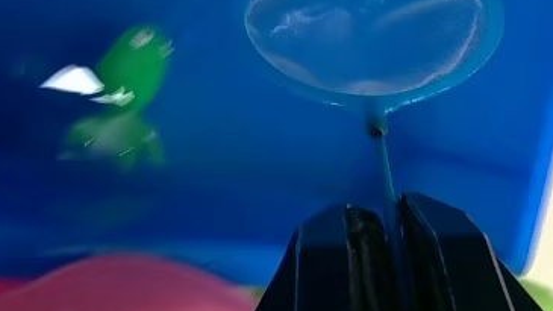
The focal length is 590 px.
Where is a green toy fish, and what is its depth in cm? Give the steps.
Pixel: (131, 72)
Edges: (110, 158), (163, 37)
Apparent span = sqrt((163 - 110)^2 + (158 - 37)^2) = 132 px
True span ≈ 3.6 cm
Depth = focal length * true span / apparent span = 590 * 3.6 / 132 = 16.1 cm
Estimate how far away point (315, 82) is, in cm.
16.1
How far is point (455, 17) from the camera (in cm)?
17.1
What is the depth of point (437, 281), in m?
0.068
